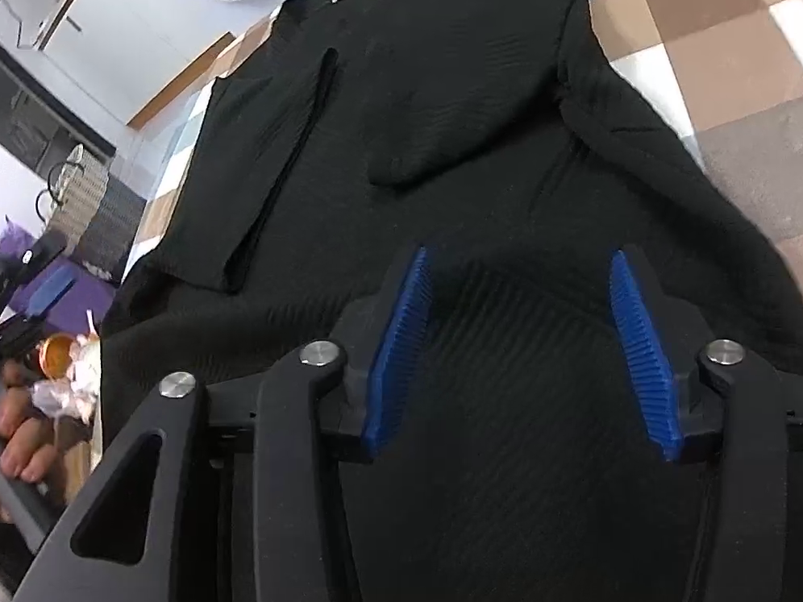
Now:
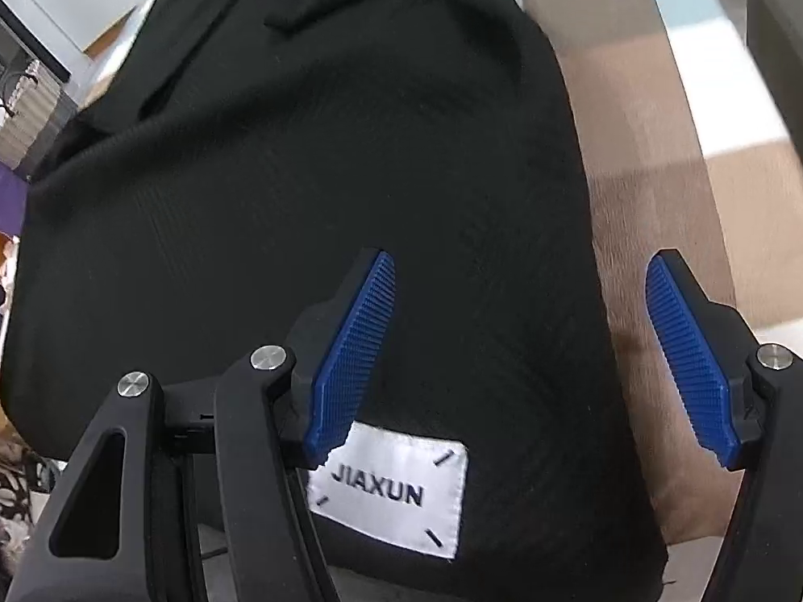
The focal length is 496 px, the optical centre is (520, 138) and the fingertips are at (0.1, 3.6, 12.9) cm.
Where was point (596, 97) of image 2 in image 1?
out of view
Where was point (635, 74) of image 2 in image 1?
out of view
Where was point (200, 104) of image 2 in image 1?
[314, 293]
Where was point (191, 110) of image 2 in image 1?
[304, 300]
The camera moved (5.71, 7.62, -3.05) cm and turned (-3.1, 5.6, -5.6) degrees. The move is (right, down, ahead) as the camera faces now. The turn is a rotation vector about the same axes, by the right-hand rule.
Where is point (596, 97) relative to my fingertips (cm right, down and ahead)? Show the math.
Same point in image 1: out of view, so can't triangulate
Depth ≈ 19.2 cm
Right of the camera = (x - centre x) × depth / focal length = (596 - 520) × 19.2 / 496 = 2.9 cm
Down from the camera = (y - centre y) × depth / focal length = (97 - 138) × 19.2 / 496 = -1.6 cm
From the fingertips = (right, down, depth) - fingertips = (2.9, -1.6, 19.2) - (0.1, 3.6, 12.9) = (2.8, -5.2, 6.3) cm
Would the fingertips close on that exact spot? no
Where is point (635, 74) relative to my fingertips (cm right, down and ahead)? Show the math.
Same point in image 1: out of view, so can't triangulate
Depth ≈ 19.3 cm
Right of the camera ≈ 4.6 cm
Down from the camera ≈ -2.6 cm
From the fingertips = (right, down, depth) - fingertips = (4.6, -2.6, 19.3) - (0.1, 3.6, 12.9) = (4.5, -6.2, 6.4) cm
Would the fingertips close on that exact spot? no
